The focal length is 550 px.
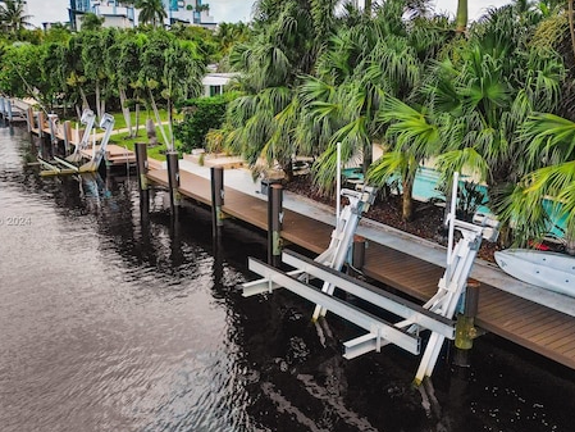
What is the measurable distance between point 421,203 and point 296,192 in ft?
12.4

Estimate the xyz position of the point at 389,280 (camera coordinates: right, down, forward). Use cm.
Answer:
(174, 109, 935)

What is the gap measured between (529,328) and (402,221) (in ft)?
18.2

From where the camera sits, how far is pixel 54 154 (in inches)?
991

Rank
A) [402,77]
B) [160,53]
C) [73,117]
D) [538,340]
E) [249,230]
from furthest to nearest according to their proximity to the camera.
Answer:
[73,117], [160,53], [249,230], [402,77], [538,340]

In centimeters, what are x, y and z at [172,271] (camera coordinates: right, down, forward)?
(-247, 118, 1164)

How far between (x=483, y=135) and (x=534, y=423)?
437cm

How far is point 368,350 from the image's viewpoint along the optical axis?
725 cm

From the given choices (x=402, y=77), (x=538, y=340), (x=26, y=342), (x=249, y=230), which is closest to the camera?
(x=538, y=340)

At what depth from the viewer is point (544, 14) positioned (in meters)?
10.4

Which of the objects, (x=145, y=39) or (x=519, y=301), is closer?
(x=519, y=301)

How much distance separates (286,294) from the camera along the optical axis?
10.5 metres

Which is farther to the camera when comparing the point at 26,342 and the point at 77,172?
the point at 77,172

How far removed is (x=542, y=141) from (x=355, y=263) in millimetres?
3527

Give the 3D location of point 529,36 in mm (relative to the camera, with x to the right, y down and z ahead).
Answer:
(4262, -3158, 9778)

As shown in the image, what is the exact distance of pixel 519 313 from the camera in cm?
800

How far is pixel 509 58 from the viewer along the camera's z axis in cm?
934

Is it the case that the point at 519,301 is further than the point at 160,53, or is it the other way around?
the point at 160,53

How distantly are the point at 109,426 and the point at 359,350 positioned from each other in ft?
10.6

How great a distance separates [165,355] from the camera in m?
8.22

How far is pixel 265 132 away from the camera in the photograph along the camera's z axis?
45.8ft

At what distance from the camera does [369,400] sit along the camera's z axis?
7205 millimetres

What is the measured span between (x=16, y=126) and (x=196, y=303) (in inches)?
1176
